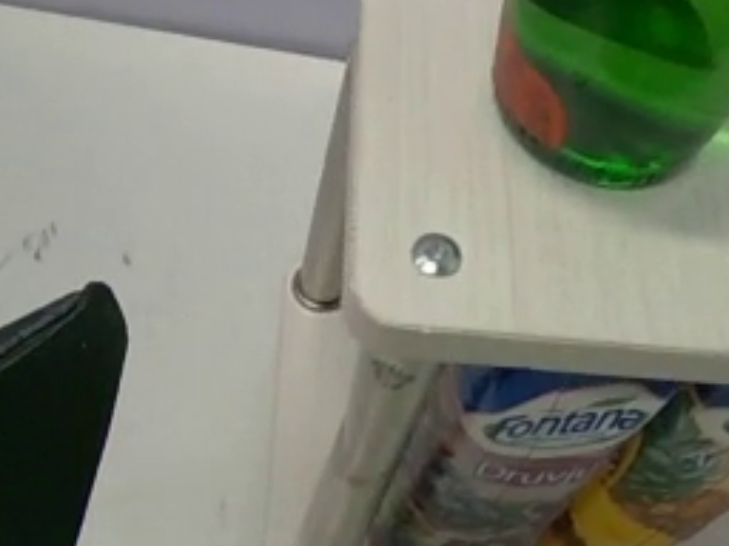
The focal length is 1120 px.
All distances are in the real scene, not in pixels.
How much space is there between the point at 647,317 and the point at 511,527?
18.9 centimetres

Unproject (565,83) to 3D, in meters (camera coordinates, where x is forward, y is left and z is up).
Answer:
(0.261, -0.048, 0.045)

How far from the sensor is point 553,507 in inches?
16.48

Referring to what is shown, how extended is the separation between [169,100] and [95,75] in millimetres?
49

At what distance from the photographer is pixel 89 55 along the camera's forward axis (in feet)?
2.385

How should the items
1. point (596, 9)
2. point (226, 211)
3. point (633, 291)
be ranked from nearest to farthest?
point (596, 9) → point (633, 291) → point (226, 211)

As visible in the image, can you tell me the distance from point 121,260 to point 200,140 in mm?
98

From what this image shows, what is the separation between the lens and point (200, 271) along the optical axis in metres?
0.658

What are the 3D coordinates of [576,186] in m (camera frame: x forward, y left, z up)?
(0.285, -0.055, 0.023)

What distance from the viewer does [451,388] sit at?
371mm

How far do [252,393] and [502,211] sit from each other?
0.368m

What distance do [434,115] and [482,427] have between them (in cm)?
12.0

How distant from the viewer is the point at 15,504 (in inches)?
4.88

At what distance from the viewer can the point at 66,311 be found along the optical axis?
14.0cm

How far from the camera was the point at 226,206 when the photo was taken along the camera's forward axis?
684mm

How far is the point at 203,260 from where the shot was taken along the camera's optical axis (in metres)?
0.663

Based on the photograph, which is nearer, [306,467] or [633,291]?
[633,291]

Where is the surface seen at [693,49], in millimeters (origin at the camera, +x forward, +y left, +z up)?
(239, -73, 50)

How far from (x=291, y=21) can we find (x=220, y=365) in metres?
0.245

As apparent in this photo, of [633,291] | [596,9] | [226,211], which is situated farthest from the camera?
[226,211]

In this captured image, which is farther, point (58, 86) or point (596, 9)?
point (58, 86)

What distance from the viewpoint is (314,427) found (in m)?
0.549
